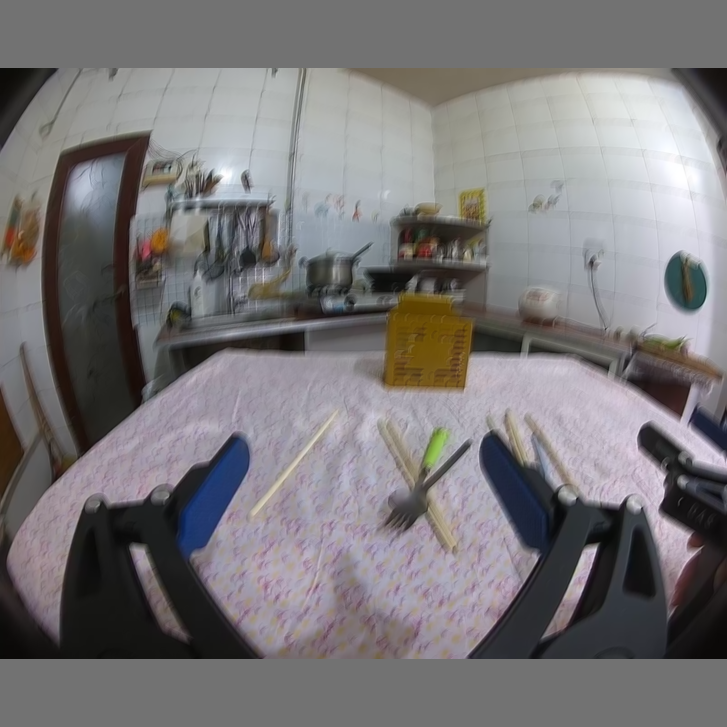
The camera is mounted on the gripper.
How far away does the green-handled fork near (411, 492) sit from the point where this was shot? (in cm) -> 23.3
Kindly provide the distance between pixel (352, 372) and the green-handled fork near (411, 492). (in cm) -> 34.8
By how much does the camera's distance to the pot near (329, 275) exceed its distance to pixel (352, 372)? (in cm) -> 79.3
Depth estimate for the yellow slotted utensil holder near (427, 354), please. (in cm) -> 49.0
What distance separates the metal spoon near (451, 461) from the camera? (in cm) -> 29.5
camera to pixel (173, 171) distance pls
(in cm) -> 99.4
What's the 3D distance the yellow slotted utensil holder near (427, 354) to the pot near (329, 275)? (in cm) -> 99.5
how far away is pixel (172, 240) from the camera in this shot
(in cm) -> 102.9
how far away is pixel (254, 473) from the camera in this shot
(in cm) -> 26.1
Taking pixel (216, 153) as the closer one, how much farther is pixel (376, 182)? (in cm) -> 67.1
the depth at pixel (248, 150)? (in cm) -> 123.1
